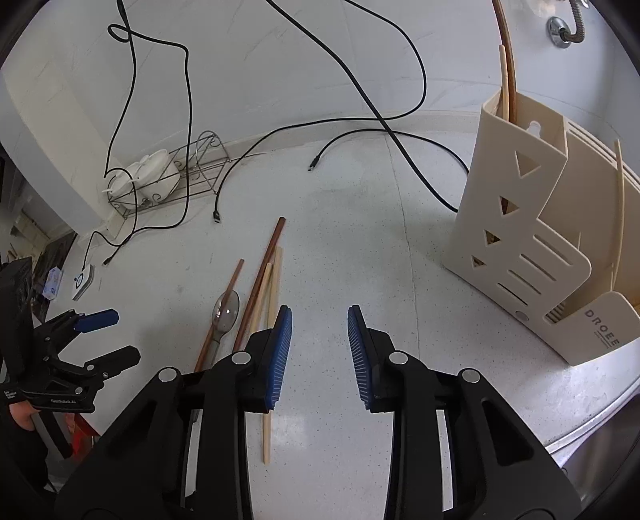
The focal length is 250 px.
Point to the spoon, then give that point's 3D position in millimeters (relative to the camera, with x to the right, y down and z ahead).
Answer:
[226,310], at (-100, 63, 251)

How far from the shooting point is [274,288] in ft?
0.854

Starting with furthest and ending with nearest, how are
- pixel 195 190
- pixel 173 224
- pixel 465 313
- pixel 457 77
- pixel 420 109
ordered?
pixel 195 190
pixel 173 224
pixel 420 109
pixel 457 77
pixel 465 313

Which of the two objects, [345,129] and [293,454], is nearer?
[293,454]

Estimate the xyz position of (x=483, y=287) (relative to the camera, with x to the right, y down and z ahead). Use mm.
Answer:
(156, 33, 194)

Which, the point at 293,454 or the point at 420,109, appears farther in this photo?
the point at 420,109

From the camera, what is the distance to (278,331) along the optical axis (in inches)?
3.84

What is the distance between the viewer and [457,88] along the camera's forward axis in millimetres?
285

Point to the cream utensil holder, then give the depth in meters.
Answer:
[520,224], 0.121 meters

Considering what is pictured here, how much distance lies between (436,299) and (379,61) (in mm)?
335

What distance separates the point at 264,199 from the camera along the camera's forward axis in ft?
1.154

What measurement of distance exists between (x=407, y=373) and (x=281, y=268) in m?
0.221

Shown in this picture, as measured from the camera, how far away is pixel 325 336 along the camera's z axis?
0.736 ft

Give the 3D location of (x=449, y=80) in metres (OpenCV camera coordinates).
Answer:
(0.209, -0.273, 0.277)

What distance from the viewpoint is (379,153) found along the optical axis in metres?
0.351

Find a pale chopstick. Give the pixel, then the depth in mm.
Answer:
(267, 432), 181 mm

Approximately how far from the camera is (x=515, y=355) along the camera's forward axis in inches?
6.34

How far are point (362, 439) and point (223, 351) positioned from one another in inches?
6.59

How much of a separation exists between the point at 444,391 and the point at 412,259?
0.193 metres

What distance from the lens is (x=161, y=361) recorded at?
0.245m
